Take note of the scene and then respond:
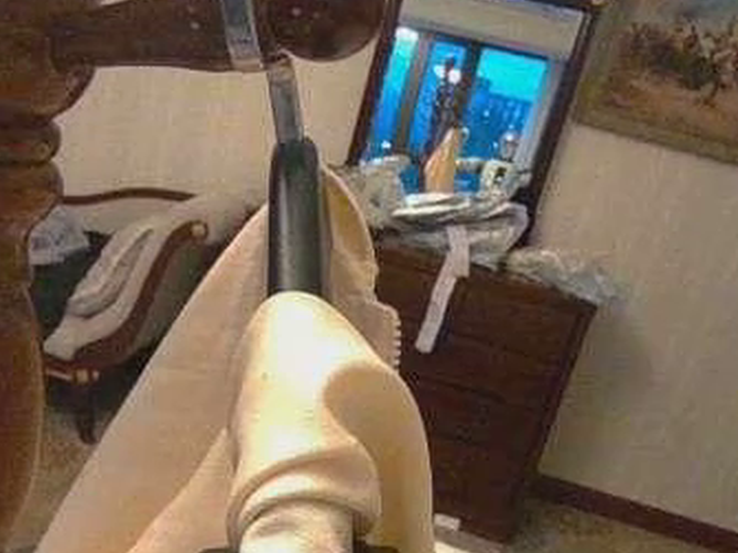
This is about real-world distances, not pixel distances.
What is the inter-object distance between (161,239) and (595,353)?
5.674 feet

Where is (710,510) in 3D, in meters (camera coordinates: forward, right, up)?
(3.522, 1.328, -0.922)

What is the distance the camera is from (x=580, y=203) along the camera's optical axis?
3.35m

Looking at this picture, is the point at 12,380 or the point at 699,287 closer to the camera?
the point at 12,380

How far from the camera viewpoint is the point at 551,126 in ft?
10.72

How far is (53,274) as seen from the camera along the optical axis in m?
2.96

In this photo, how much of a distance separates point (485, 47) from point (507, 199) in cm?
53.9

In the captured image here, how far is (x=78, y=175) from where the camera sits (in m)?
3.49

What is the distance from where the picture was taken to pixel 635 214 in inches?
131.52

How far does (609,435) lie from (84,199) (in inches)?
89.88

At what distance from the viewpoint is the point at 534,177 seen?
3.30 metres

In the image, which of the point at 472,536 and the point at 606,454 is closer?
the point at 472,536

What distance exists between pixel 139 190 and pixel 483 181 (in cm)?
133.5

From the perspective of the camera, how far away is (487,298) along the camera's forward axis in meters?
2.92

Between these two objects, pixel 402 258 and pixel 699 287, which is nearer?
pixel 402 258

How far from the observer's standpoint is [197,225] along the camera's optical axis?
2698 mm

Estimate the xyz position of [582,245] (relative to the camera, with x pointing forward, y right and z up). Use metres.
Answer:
(3.377, 0.779, 0.105)

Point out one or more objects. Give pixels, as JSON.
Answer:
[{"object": "hanger", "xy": [294, 212]}]
